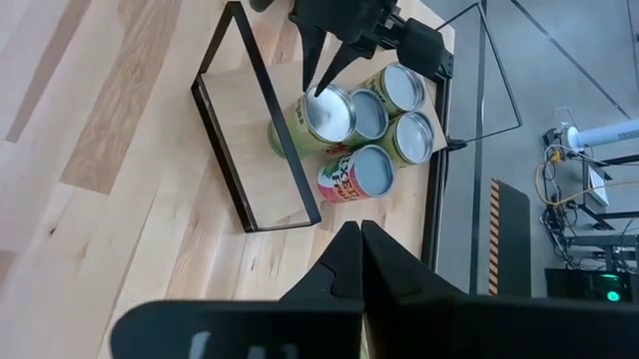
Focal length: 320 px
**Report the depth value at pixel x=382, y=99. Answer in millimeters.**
415 mm

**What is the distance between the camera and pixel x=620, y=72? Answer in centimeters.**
406.3 cm

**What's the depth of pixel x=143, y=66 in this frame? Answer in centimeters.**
39.2 cm

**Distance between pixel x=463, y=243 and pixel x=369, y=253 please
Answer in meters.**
2.154 m

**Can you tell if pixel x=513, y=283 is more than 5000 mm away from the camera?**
No

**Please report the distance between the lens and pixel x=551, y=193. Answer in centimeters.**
274.0 cm

